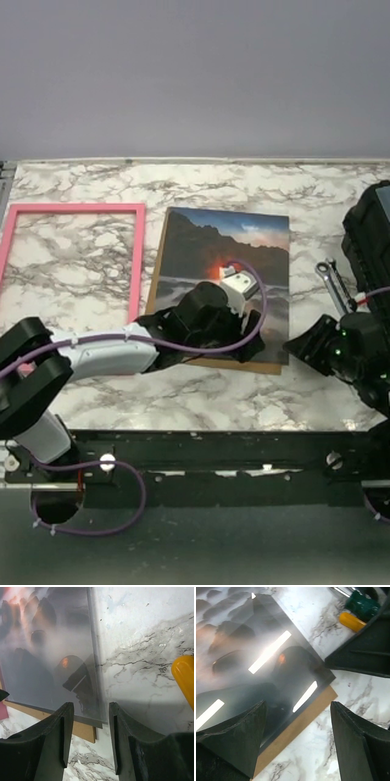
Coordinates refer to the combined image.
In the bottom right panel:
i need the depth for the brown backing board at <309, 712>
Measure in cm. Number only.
22.2
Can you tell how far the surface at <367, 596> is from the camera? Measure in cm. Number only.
26.5
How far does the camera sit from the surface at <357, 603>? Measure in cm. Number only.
24.0
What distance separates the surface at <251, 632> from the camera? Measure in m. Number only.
0.212
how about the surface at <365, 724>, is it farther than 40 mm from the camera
yes
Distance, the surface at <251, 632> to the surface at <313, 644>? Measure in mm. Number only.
90
